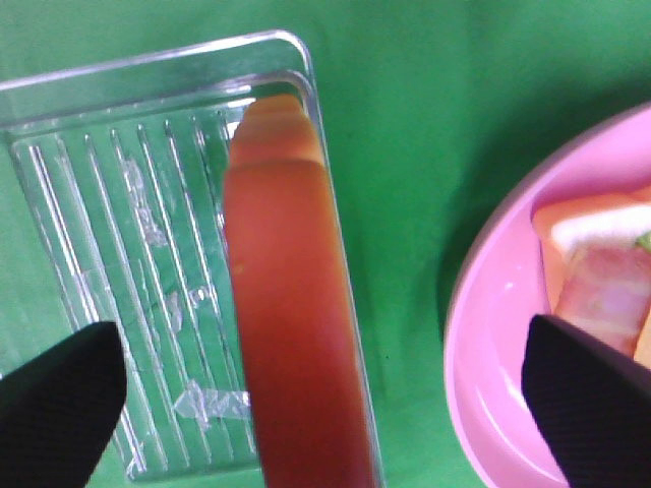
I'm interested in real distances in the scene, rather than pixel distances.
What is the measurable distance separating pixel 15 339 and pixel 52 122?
0.101 metres

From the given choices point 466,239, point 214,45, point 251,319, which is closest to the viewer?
point 251,319

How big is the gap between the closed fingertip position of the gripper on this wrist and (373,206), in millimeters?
102

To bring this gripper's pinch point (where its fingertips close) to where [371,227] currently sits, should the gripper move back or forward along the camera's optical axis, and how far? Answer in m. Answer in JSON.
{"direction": "forward", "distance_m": 0.095}

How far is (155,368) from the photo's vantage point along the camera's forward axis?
0.759 ft

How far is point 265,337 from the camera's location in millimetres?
79

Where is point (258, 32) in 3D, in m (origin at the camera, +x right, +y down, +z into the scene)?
(-0.025, -0.072, 0.193)

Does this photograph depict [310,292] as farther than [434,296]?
No

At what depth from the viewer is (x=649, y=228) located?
191 mm

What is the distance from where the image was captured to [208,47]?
194 mm

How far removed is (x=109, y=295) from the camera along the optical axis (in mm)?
221

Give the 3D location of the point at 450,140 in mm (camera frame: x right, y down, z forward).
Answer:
(52, -33, 206)

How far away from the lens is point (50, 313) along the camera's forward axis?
0.225 meters

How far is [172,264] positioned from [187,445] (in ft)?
0.305

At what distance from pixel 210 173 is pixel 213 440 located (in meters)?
0.131

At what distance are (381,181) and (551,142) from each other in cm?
7.0

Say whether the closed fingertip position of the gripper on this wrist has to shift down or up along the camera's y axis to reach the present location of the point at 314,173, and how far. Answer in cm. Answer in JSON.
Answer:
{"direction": "up", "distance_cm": 4.0}

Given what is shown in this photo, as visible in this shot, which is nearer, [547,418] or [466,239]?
[547,418]

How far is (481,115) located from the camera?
203 millimetres

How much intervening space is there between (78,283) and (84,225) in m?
0.027

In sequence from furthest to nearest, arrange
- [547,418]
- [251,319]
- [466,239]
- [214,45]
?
[466,239] → [214,45] → [547,418] → [251,319]

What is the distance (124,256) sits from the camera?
8.52 inches

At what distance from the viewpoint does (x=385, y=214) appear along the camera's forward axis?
21.4 centimetres

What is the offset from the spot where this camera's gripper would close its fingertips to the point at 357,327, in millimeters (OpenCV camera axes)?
(15, 15, 102)

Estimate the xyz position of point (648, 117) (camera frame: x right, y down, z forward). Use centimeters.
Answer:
(11.0, -3.5, 17.1)

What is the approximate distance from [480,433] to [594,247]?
0.093m

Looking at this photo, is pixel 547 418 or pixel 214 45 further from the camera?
pixel 214 45
